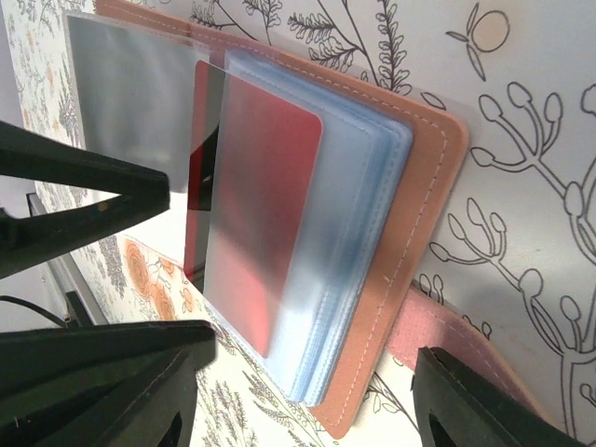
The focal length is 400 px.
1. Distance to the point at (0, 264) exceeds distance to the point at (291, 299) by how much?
2.9 cm
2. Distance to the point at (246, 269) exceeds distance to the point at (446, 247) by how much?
4.1 cm
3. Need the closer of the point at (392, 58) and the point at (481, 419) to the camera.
The point at (481, 419)
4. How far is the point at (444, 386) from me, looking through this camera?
7.6 cm
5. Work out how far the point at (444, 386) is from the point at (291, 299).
5.0 cm
